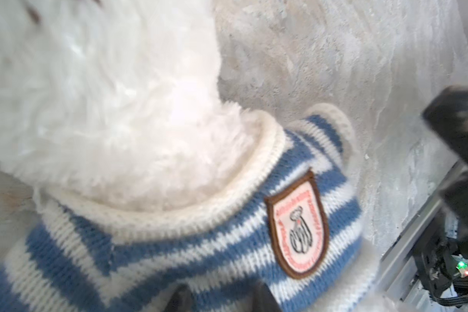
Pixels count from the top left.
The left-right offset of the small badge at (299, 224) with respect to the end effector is 3 cm to the right.
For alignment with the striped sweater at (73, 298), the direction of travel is left.
